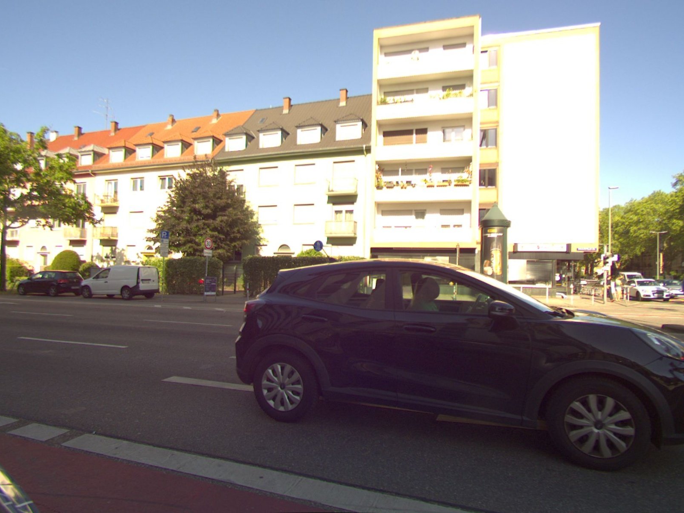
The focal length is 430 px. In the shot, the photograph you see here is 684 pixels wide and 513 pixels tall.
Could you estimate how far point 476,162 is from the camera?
91.7 ft

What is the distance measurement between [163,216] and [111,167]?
37.4ft

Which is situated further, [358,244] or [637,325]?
[358,244]

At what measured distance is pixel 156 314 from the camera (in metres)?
13.9

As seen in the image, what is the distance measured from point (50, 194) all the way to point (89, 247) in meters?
14.7

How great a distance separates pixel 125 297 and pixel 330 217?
14892 millimetres

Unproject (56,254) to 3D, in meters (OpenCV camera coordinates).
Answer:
(-27.91, -0.19, 40.79)

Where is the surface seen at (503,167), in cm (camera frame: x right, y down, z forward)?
(1133, -610, 3036)

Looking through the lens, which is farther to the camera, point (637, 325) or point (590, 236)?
point (590, 236)

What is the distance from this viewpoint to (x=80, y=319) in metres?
12.3

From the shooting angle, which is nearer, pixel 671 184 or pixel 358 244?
pixel 358 244

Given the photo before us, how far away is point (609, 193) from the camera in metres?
34.2

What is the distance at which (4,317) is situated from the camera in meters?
12.9

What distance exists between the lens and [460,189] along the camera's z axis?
2813 centimetres

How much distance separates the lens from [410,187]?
95.0 feet

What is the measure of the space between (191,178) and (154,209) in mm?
8005

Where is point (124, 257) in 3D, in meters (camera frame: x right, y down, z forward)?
(-19.58, 0.10, 37.77)

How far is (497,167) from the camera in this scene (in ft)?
100

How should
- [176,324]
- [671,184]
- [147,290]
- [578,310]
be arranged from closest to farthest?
[578,310], [176,324], [147,290], [671,184]

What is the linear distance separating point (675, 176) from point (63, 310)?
92.9 m

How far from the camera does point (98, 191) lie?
3863 centimetres

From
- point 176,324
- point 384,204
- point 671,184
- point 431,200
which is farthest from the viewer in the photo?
point 671,184

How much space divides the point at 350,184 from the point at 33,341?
24517mm
